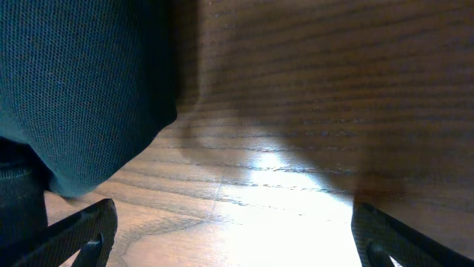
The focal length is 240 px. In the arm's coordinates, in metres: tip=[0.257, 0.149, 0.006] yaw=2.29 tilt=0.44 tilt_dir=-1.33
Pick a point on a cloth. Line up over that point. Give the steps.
Cloth: pixel (81, 88)
Spot straight below the gripper: (251, 197)
Gap right in the picture ≈ -0.045 m
Gap up in the picture ≈ 0.052 m
Picture right, in the arm's axes = (cos(yaw), sin(yaw)) = (cos(2.29), sin(2.29)) = (-0.659, 0.752)
Picture up, in the arm's axes = (-sin(yaw), cos(yaw)) = (-0.752, -0.659)
Move = gap right · picture right + gap up · picture up = -0.045 · (-0.659, 0.752) + 0.052 · (-0.752, -0.659) = (-0.009, -0.068) m
Target = tip + move = (0.257, 0.149) + (-0.009, -0.068) = (0.248, 0.081) m
Length of the move = √((-0.009)² + (-0.068)²) = 0.069 m
Lined up already (within 0.02 m)? 0.069 ≥ 0.02, so no
